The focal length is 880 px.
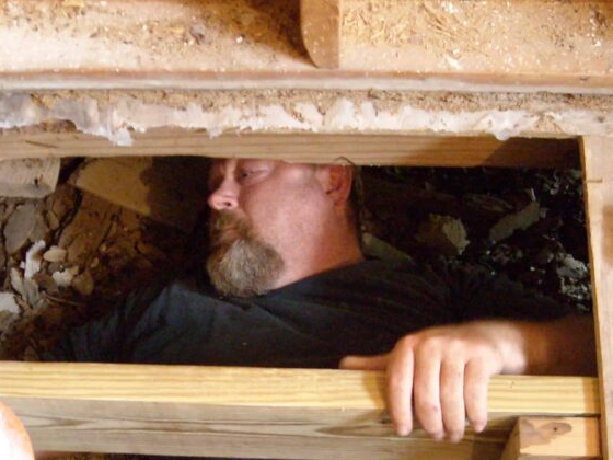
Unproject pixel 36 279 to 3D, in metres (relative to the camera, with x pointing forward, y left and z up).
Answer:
(2.02, 0.63, -0.12)

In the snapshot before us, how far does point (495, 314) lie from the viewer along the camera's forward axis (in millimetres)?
1697

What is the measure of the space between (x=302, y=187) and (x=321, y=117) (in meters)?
0.48

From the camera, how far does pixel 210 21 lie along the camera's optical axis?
4.37 feet

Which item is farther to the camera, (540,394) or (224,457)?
(224,457)

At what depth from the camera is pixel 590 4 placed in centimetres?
134

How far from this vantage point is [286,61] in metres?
1.31

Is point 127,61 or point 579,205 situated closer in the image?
point 127,61

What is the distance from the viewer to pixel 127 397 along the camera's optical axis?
118 cm

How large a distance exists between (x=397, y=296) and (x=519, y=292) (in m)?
0.24

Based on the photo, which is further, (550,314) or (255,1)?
(550,314)

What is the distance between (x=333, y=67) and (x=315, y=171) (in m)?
0.56

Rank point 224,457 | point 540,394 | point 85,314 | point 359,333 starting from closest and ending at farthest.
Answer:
point 540,394
point 224,457
point 359,333
point 85,314

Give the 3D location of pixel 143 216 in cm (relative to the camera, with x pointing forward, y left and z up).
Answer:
(205, 38, 3)

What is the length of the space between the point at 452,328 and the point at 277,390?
0.30m

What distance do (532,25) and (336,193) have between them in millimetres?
682

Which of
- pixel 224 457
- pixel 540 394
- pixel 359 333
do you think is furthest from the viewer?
pixel 359 333

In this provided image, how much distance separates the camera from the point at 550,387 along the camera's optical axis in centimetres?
119

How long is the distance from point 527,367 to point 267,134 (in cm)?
54

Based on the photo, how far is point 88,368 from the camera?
121cm

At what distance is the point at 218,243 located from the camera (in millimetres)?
1787

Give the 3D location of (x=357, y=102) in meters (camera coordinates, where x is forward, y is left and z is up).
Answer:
(1.35, -0.08, 0.19)

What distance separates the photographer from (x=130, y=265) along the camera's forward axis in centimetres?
206
